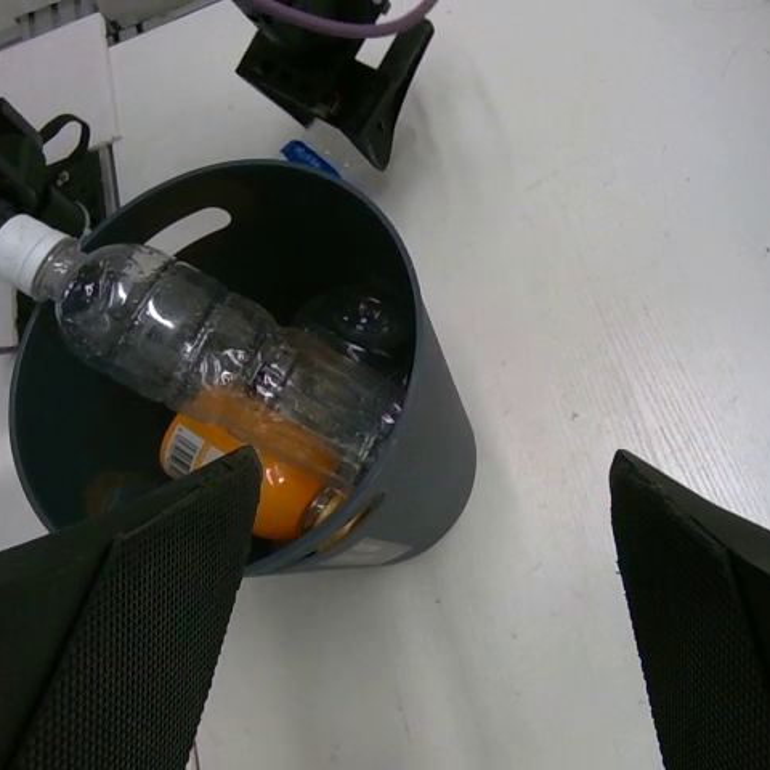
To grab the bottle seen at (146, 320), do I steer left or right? From what I can see, left.
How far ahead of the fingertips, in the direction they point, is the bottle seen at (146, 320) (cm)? 11.1 cm forward.
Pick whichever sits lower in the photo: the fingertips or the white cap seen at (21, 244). In the photo, the fingertips appear lower than the white cap seen at (21, 244).
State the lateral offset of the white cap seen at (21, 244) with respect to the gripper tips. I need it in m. 0.182 m left, roughly.
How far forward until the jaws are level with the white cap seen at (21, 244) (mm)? About 135 mm along the axis.
